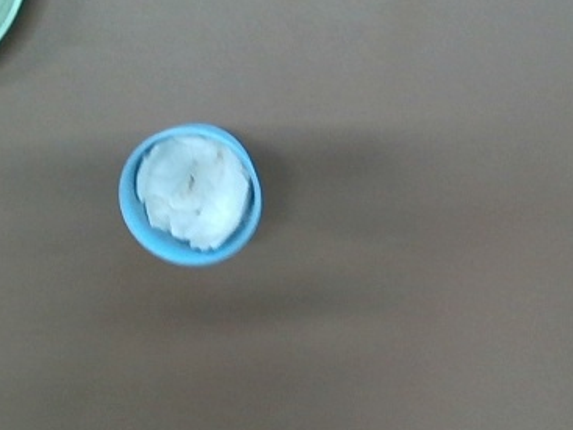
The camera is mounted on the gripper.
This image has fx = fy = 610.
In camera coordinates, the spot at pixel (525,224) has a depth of 46.9 centimeters.
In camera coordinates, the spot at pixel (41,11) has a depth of 41.6 centimeters.
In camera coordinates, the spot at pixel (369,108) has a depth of 44.2 centimeters.
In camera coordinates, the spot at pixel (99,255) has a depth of 45.9 centimeters.
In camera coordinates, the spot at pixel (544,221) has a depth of 46.9 centimeters.
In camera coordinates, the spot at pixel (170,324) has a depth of 47.6 centimeters.
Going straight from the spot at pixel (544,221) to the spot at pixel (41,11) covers 39.2 centimeters.
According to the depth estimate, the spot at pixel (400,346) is 49.1 centimeters from the camera.
